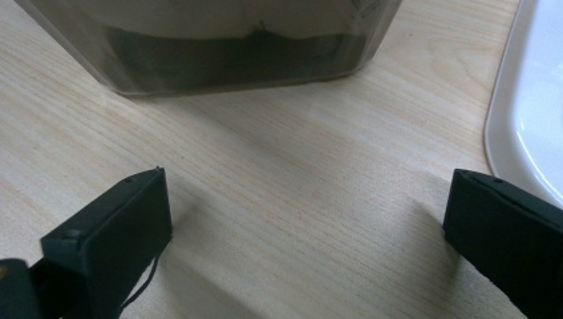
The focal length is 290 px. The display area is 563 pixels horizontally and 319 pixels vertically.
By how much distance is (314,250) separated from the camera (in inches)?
3.73

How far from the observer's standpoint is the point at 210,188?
10.5 centimetres

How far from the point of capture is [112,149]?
11.2 cm

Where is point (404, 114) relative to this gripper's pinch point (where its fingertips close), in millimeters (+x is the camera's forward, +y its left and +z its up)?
(7, -42, 25)

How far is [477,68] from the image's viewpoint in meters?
0.131

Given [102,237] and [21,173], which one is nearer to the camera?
[102,237]

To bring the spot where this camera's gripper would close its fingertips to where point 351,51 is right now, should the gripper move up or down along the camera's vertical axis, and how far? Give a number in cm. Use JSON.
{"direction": "up", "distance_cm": 4.9}

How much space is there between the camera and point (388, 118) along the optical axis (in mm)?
118

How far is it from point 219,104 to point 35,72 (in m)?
0.087

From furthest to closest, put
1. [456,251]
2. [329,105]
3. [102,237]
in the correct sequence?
[329,105], [456,251], [102,237]

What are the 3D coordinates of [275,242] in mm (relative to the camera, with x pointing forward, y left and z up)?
(96, 2, -28)

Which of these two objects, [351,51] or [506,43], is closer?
[351,51]

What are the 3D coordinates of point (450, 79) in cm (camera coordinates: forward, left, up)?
(12.8, -7.6, 3.6)

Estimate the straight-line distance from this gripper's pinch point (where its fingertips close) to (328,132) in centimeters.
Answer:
2.0

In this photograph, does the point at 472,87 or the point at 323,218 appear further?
the point at 472,87

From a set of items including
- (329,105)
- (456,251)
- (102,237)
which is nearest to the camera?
(102,237)

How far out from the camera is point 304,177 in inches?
4.20

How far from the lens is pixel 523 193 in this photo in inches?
2.68

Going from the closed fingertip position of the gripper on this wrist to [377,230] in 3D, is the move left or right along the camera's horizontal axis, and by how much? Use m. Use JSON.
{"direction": "right", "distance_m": 0.024}

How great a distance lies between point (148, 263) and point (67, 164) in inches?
2.62

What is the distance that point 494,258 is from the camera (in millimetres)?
69

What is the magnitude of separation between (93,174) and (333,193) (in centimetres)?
8.9

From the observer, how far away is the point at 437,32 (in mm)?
142

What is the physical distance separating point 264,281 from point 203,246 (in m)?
0.023

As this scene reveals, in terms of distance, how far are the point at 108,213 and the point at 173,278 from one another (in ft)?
0.139

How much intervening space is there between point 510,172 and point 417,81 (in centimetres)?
5.1

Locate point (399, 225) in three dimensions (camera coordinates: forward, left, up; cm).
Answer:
(9.9, -4.0, -2.3)
